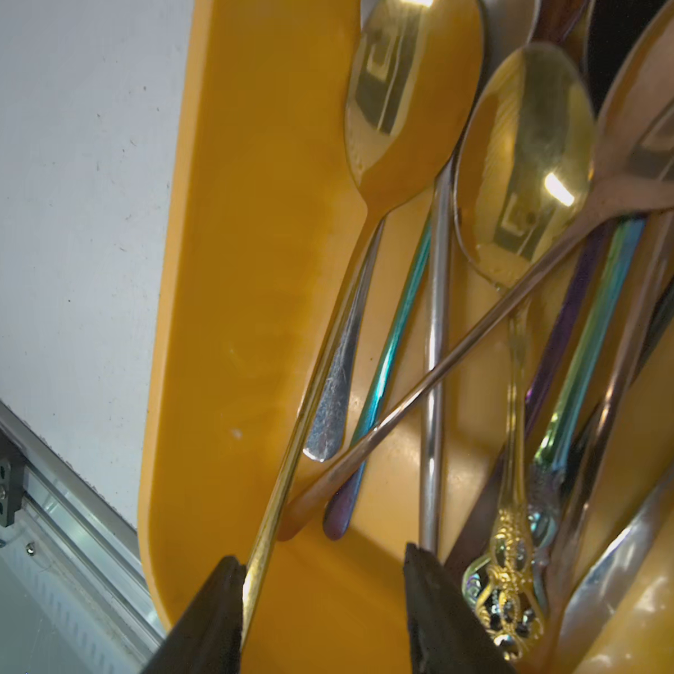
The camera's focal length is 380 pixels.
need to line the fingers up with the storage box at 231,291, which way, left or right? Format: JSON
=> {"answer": "left"}
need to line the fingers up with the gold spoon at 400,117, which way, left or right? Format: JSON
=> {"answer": "right"}
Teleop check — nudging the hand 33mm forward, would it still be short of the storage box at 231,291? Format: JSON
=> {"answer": true}
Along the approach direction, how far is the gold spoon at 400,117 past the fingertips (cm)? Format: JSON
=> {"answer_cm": 5.8}
